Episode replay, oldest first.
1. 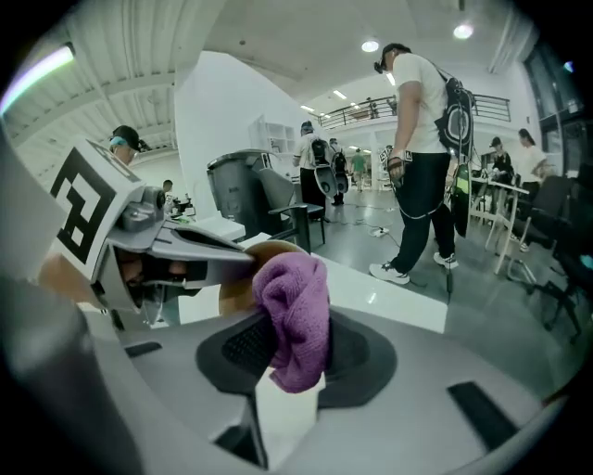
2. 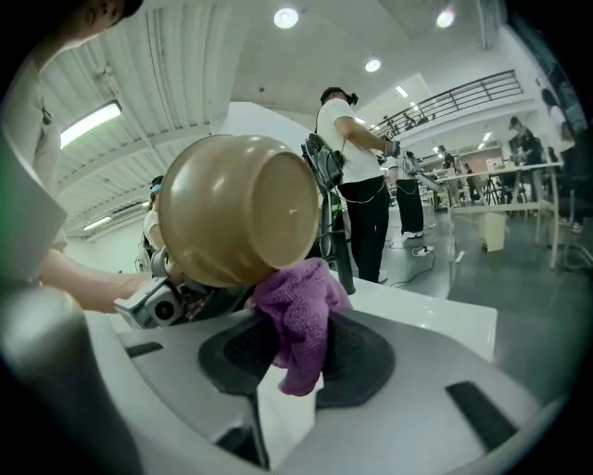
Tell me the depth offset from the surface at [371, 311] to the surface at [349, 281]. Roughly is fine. 8 centimeters.
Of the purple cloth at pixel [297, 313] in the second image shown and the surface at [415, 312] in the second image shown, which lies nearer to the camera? I'd say the purple cloth at pixel [297, 313] in the second image shown.
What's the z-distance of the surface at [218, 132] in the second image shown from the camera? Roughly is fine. Looks like 139 centimeters.
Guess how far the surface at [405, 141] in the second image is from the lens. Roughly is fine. Around 324 centimeters.
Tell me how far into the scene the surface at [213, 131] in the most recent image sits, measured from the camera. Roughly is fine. Somewhere near 137 centimeters.
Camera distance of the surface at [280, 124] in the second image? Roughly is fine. The depth is 249 centimeters.
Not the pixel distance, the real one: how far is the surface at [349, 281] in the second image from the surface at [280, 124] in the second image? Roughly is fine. 330 centimeters or so.
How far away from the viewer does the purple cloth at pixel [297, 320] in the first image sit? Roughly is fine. I'd say 7 centimeters.
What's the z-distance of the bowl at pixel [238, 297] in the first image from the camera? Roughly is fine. 14 centimeters or so.
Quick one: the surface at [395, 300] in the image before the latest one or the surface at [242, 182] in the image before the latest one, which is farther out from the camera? The surface at [242, 182] in the image before the latest one is the more distant one.
